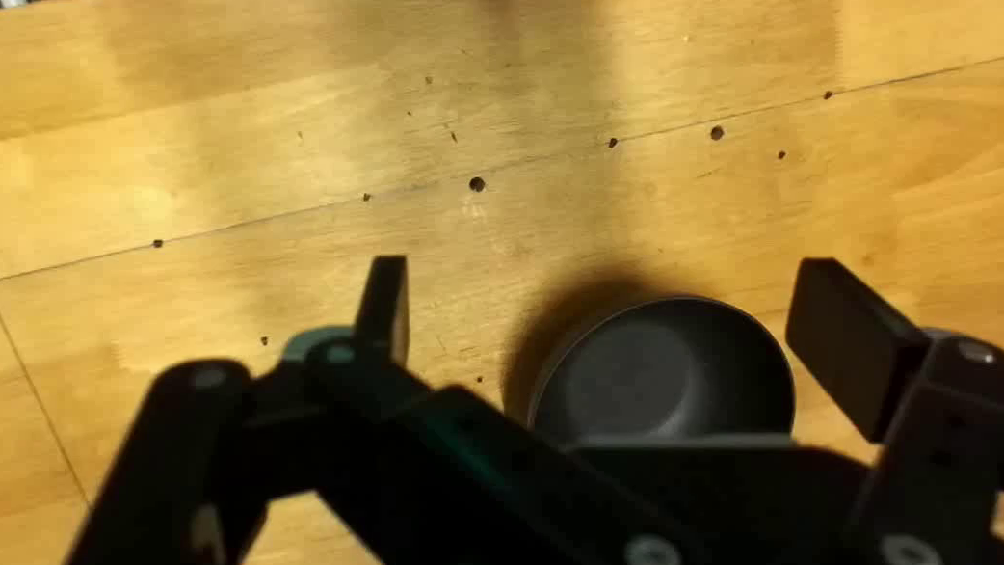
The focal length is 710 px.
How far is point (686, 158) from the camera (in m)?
0.492
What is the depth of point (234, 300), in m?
0.476
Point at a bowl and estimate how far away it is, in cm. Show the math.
Location: (737, 373)
Opposite edges: (545, 374), (788, 366)
Apparent size = √((788 - 545)² + (374 - 366)²) = 243 px
Actual size ≈ 16.4 cm
Depth = focal length · actual size / apparent size = 710 · 16.4 / 243 = 47.9 cm
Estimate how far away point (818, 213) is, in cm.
51.2
